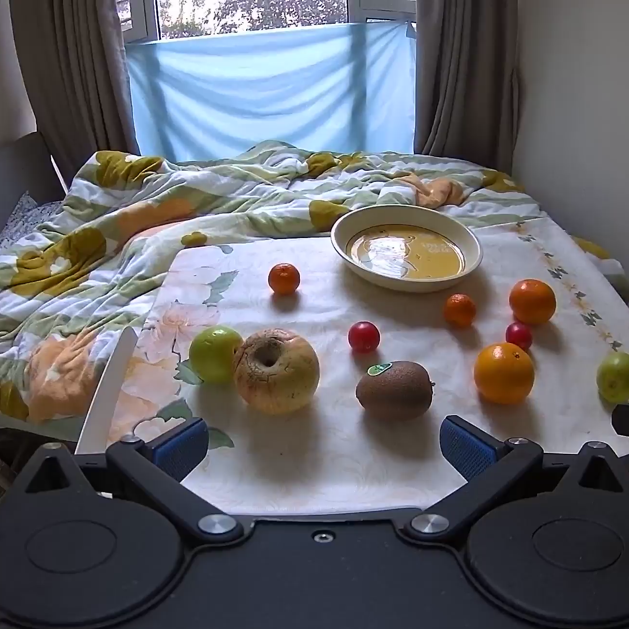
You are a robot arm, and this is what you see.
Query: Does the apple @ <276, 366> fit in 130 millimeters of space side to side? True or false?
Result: true
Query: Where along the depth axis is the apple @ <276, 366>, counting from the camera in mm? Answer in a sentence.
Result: Seen from the camera, the apple @ <276, 366> lies at a depth of 277 millimeters.
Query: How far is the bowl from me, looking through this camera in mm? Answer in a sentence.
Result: The bowl lies at roughly 512 millimeters from the camera.
